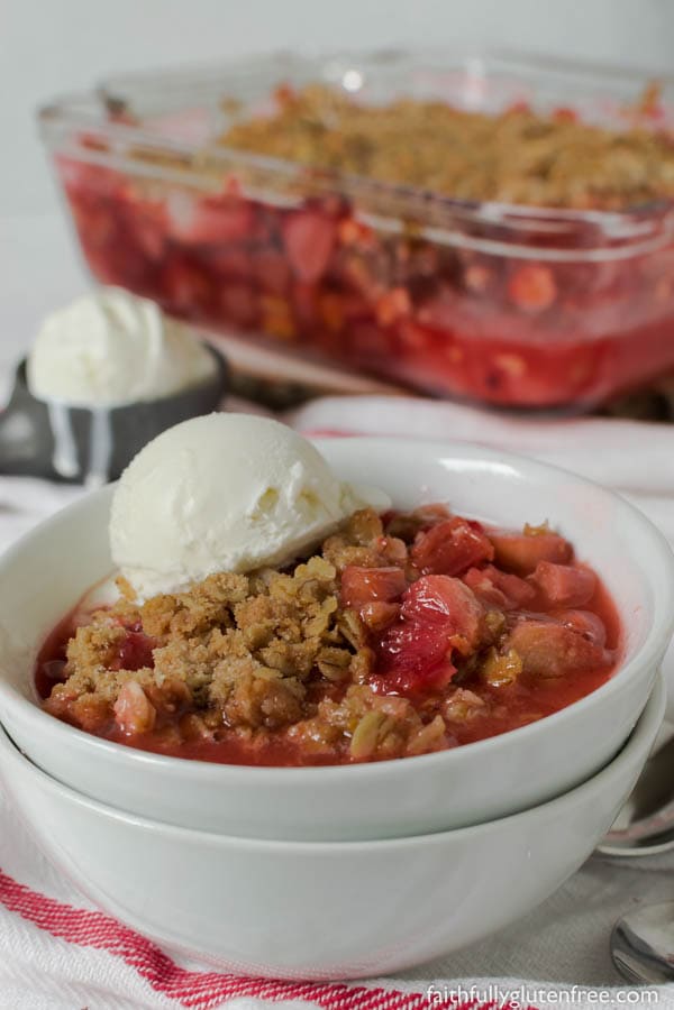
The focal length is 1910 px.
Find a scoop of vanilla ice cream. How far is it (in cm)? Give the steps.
Pixel: (225, 503)
Opposite edges: (110, 530), (380, 492)
Span in pixels = sqrt((380 - 110)^2 + (530 - 492)^2) = 273 px
Physical span: about 5.9 cm
Distance from the camera = focal length * physical span / span in pixels = 1910 * 5.9 / 273 = 41.3 cm
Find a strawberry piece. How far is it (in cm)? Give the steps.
Pixel: (428, 634)
Opposite edges: (393, 690), (462, 582)
Span in pixels = sqrt((462 - 393)^2 + (690 - 582)^2) = 128 px
Physical span: about 2.5 cm
Distance from the camera = focal length * physical span / span in pixels = 1910 * 2.5 / 128 = 37.3 cm
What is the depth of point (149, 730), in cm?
35.7
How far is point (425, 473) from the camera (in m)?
0.449
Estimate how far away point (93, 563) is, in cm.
42.9
